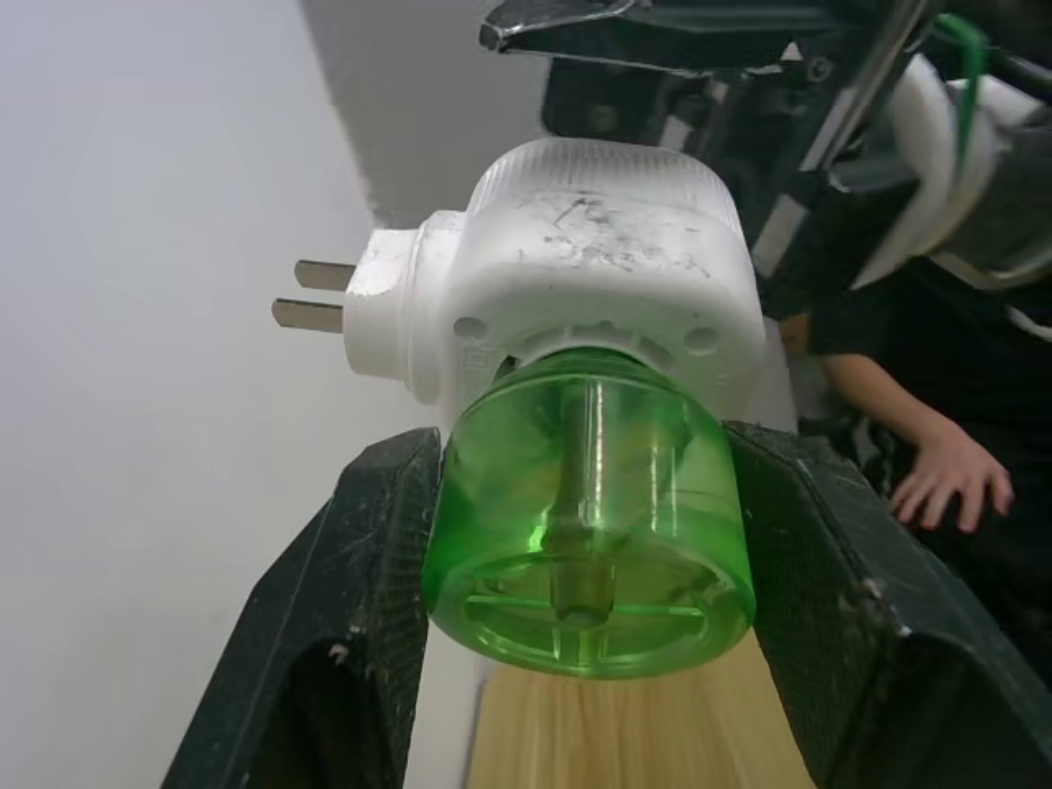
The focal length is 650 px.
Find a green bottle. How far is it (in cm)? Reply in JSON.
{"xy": [585, 551], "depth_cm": 7.0}
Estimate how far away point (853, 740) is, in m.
0.06
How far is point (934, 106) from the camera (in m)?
0.15
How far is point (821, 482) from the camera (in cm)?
7.2
